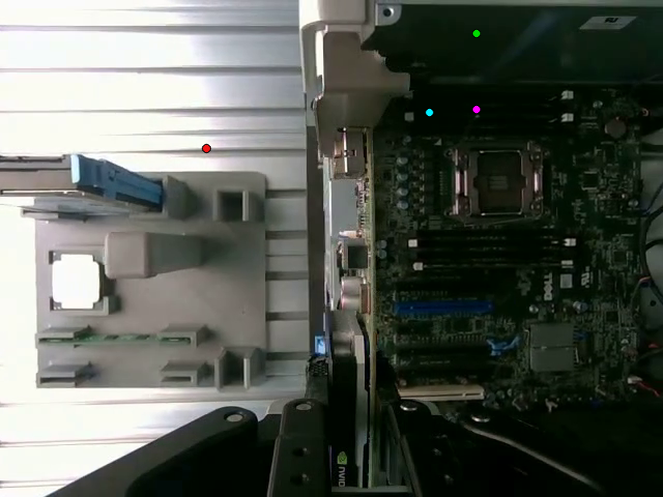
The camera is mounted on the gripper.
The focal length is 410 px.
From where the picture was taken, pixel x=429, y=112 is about 379mm away.
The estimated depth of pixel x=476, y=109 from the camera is 381mm.
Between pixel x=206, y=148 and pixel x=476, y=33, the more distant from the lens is pixel x=206, y=148.
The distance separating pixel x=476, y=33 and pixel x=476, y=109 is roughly 109mm.
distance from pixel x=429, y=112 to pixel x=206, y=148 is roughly 216mm
